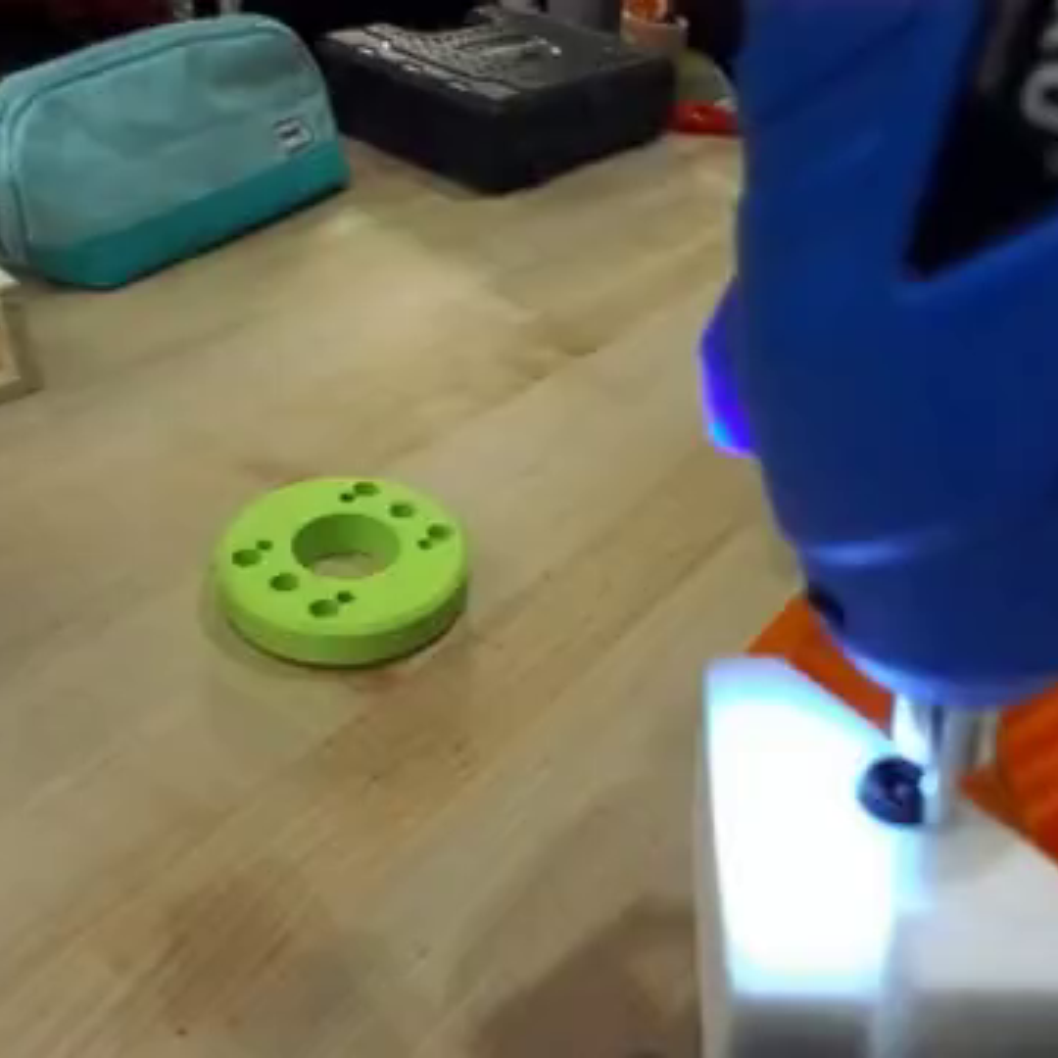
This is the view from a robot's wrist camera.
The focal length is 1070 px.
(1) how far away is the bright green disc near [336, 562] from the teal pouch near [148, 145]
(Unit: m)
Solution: About 0.287m apart.
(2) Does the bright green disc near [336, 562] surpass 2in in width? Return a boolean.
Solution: true
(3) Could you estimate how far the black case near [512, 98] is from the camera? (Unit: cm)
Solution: Around 69.0cm.
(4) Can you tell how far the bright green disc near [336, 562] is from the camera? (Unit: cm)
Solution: 40.9cm from the camera.
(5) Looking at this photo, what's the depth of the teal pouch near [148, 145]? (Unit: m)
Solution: The teal pouch near [148, 145] sits about 0.547m away.
